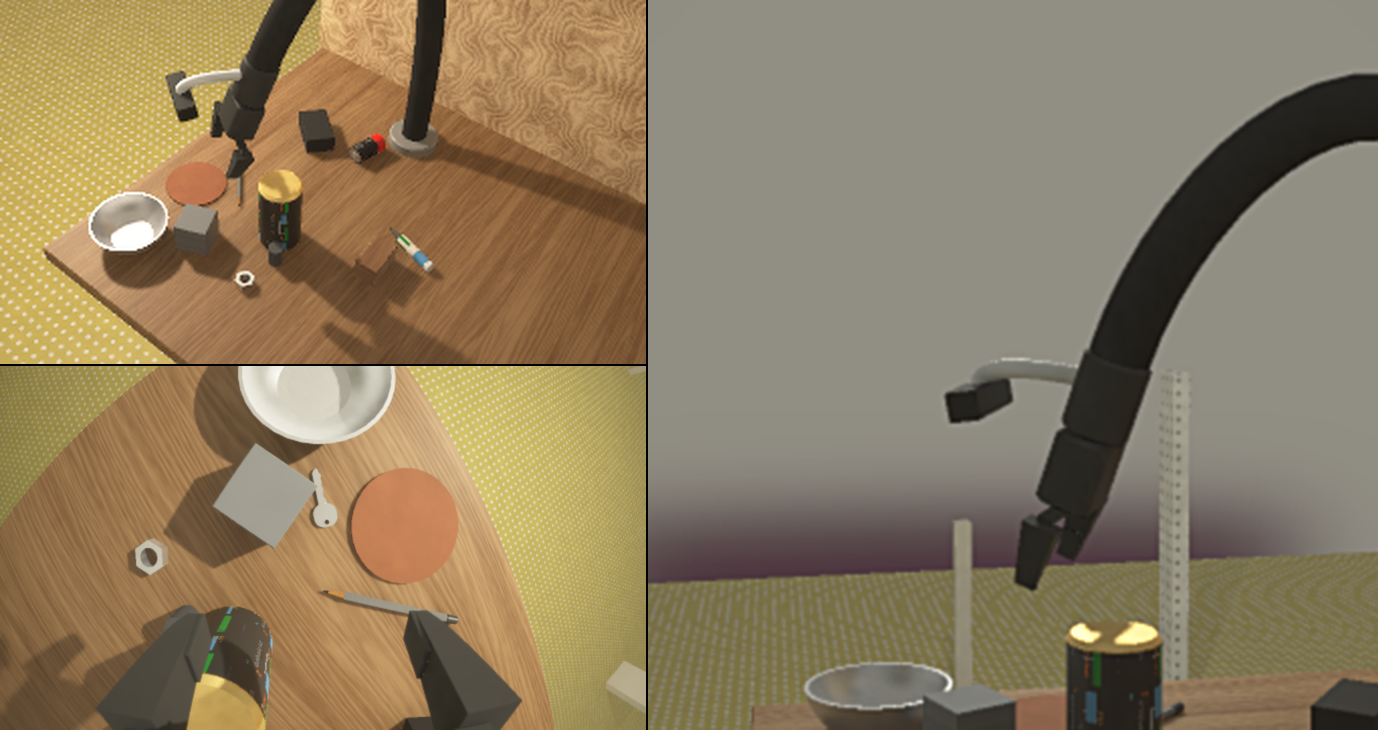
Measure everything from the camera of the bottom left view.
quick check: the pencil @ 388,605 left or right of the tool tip Right
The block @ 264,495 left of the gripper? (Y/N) Y
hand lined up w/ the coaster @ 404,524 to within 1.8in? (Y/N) N
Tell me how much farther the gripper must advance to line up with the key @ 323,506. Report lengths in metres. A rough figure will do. 0.15m
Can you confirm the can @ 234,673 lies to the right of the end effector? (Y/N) N
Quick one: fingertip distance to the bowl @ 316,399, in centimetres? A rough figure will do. 20cm
